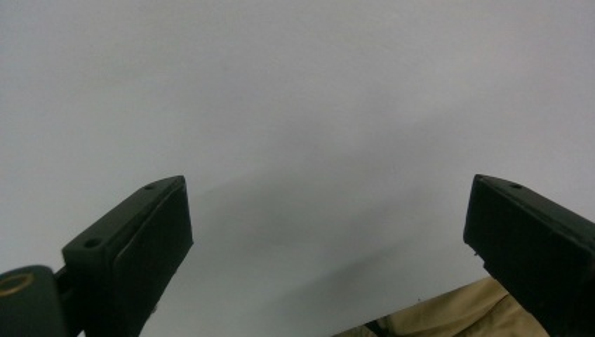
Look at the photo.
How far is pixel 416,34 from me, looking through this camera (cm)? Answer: 14.4 centimeters from the camera.
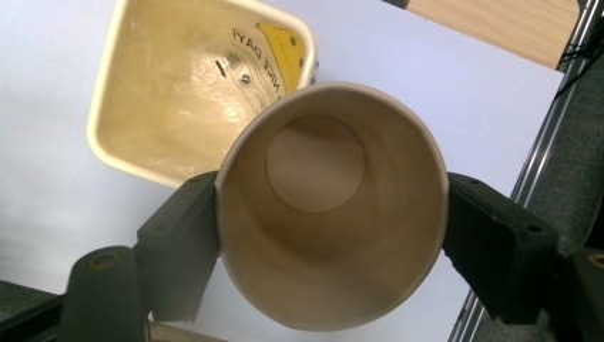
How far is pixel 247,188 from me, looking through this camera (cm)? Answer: 13.4 centimeters from the camera.
